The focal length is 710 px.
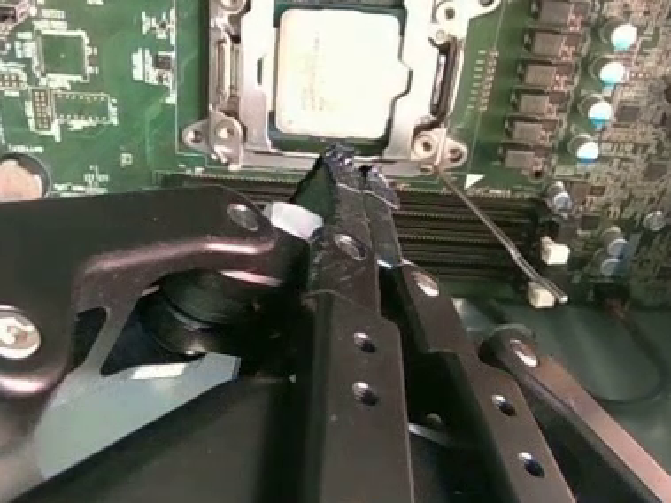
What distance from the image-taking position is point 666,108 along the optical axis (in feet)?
0.823

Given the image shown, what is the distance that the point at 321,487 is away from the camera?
0.217 ft

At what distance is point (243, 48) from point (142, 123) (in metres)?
0.048

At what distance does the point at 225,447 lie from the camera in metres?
0.074

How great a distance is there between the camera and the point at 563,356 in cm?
27.0

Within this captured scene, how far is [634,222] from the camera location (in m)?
0.276

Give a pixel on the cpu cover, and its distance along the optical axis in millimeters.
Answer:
(231, 64), 231 millimeters

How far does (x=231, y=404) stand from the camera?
8.1 cm

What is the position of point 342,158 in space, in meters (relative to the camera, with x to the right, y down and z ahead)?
(0.001, -0.022, 0.165)

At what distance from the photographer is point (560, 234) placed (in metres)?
0.257

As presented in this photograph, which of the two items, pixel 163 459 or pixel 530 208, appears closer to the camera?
pixel 163 459

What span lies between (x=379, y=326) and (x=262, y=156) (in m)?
0.165

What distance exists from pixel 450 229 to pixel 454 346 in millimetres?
168

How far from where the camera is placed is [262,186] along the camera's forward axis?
0.261m

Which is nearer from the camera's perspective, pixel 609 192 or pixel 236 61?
pixel 236 61

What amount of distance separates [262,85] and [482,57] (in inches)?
2.93

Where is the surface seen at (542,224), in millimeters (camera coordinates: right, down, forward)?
(75, -10, 262)

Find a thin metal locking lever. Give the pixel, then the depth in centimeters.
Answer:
(514, 254), 27.3 centimeters

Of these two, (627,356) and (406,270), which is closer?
(406,270)
